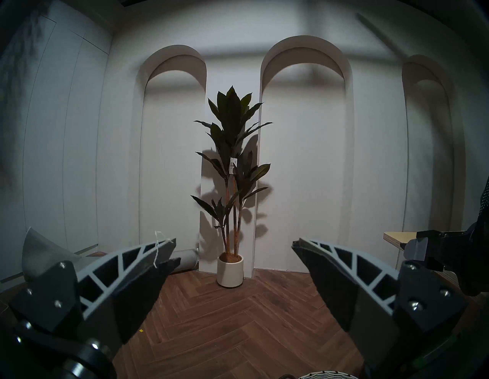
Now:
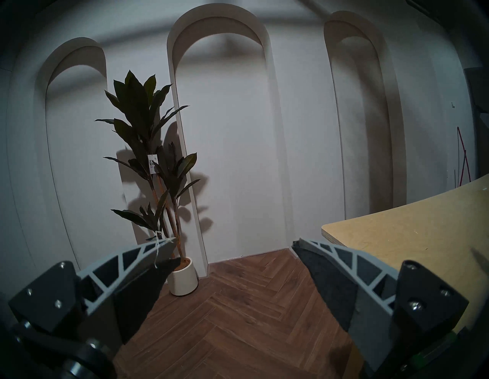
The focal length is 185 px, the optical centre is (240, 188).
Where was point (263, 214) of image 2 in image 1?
[318, 234]
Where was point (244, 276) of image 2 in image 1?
[287, 287]
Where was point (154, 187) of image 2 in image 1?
[228, 185]
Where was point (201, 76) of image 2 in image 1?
[285, 98]
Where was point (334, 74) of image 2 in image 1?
[408, 113]
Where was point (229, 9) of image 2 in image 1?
[318, 42]
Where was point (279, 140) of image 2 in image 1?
[347, 167]
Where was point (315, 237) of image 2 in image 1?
hidden
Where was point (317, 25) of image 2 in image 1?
[396, 65]
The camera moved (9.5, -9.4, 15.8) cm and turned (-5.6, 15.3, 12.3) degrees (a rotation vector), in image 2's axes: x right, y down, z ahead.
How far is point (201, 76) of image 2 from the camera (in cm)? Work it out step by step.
Same point in image 1: (285, 98)
Lens distortion: too large to triangulate
Depth by eye ≈ 147.7 cm
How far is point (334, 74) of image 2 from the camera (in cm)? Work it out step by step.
Same point in image 1: (408, 113)
Lens distortion: too large to triangulate
Depth by eye ≈ 161.4 cm
